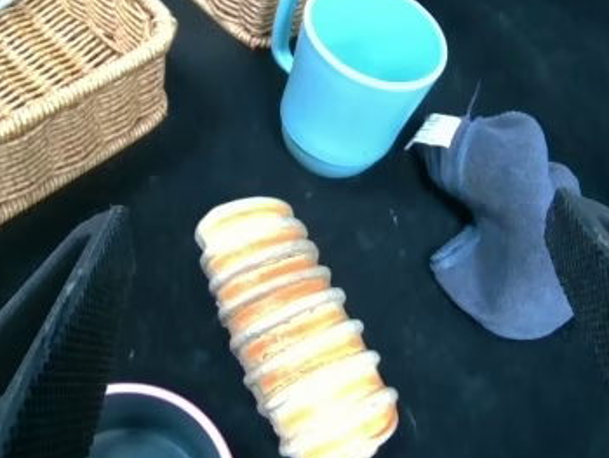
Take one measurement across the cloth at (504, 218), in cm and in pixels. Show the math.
Real size ~ 14.0 cm
Edges: (499, 116), (510, 338)
Apparent size = sqrt((510 - 499)**2 + (338 - 116)**2) = 222 px
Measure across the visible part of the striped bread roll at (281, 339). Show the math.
Real size ~ 5.6 cm
Edges: (241, 361), (342, 307)
Apparent size = sqrt((342 - 241)**2 + (361 - 307)**2) = 115 px
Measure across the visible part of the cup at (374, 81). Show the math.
Real size ~ 8.0 cm
Edges: (286, 70), (428, 89)
Apparent size = sqrt((428 - 286)**2 + (89 - 70)**2) = 143 px
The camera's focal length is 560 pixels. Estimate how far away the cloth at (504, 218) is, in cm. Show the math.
Distance from the camera = focal length * real size / apparent size = 560 * 14.0 / 222 = 35.3 cm
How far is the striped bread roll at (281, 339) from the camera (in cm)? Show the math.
Distance from the camera = focal length * real size / apparent size = 560 * 5.6 / 115 = 27.3 cm
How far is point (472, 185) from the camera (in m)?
0.34
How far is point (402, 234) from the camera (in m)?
0.35
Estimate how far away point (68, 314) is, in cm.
8.5
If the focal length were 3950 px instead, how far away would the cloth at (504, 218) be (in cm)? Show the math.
Distance from the camera = focal length * real size / apparent size = 3950 * 14.0 / 222 = 249.1 cm
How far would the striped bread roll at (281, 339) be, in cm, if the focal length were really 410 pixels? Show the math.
Distance from the camera = focal length * real size / apparent size = 410 * 5.6 / 115 = 20.0 cm
